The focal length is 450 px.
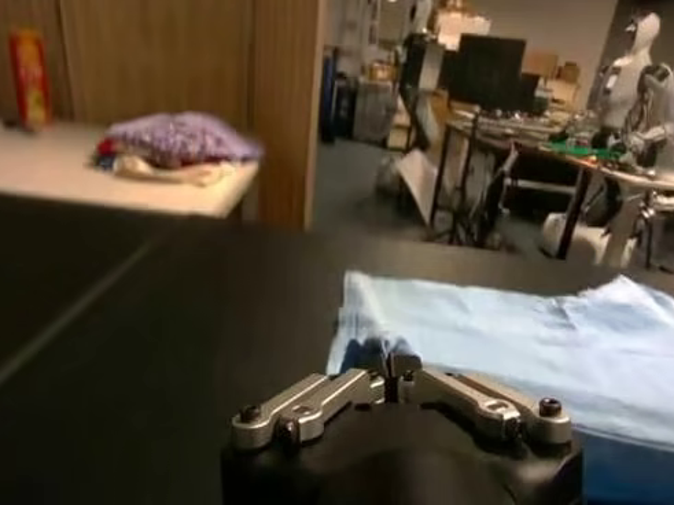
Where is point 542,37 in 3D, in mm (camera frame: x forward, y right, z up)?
(6258, 2967, 3089)

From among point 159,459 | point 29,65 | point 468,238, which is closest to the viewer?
point 159,459

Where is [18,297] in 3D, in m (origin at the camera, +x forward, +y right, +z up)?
(0.443, -0.299, -0.042)

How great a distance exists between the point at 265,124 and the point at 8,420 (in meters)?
1.037

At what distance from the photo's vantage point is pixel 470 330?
18.43 inches

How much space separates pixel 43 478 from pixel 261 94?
3.781 ft

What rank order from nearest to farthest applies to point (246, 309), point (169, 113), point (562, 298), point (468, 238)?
point (246, 309), point (562, 298), point (169, 113), point (468, 238)

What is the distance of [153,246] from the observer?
57.5cm

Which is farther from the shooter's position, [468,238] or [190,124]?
[468,238]

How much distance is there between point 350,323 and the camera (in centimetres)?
45.6

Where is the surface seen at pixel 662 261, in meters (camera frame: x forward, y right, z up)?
(3.025, 2.315, -0.063)

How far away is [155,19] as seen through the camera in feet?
4.135

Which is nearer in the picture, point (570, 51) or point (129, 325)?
point (129, 325)

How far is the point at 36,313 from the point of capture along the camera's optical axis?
16.64 inches

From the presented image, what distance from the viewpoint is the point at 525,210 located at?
12.938ft

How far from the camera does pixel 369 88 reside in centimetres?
591.9

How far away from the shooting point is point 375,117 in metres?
5.991

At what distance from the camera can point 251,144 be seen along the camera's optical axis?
106.8cm

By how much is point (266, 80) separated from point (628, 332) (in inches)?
42.31

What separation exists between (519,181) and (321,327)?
384.7 centimetres

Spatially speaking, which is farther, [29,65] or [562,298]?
[29,65]

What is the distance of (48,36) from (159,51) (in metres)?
0.269

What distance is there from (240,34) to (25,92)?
1.836 ft
